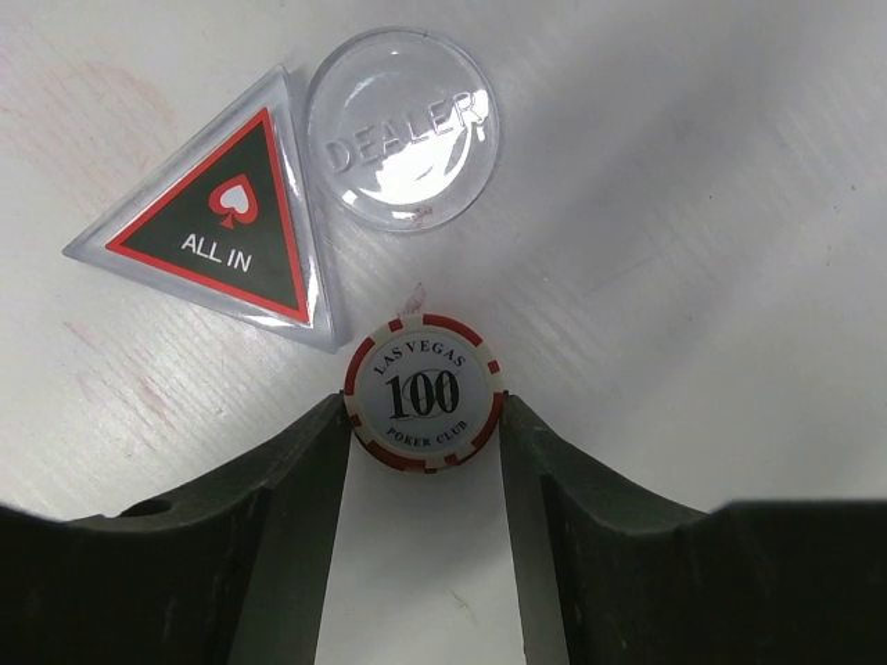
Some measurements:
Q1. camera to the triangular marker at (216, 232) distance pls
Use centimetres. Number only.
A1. 13.4

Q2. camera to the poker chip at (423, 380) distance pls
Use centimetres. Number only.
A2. 14.3

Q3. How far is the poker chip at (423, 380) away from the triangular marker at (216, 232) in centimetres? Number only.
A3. 6.4

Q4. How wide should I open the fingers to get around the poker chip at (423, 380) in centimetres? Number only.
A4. 4.2

